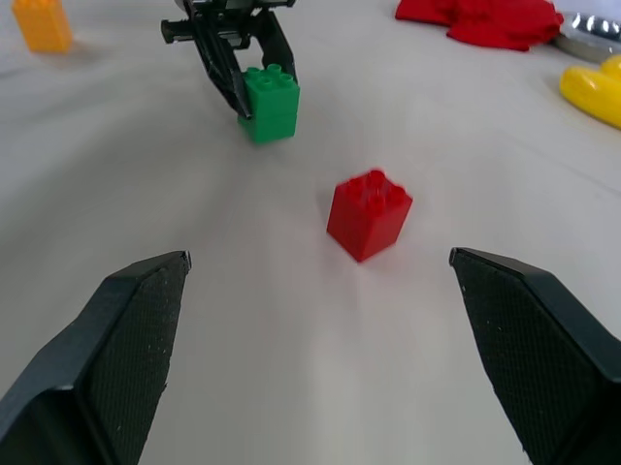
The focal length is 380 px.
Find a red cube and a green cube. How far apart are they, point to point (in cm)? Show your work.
Red cube: at (370, 210), depth ≈ 19.9 cm
Green cube: at (273, 89), depth ≈ 25.4 cm
Gap in the image plane ≈ 10.0 cm
Depth gap = 25.4 - 19.9 = 5.5 cm
Distance = sqrt(gap in the image plane^2 + depth gap^2) = sqrt(10.0^2 + 5.5^2) = 11.4 cm
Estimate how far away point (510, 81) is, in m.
0.429
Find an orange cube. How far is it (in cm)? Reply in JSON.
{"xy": [42, 18], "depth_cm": 32.6}
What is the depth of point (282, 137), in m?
0.282
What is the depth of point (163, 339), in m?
0.083
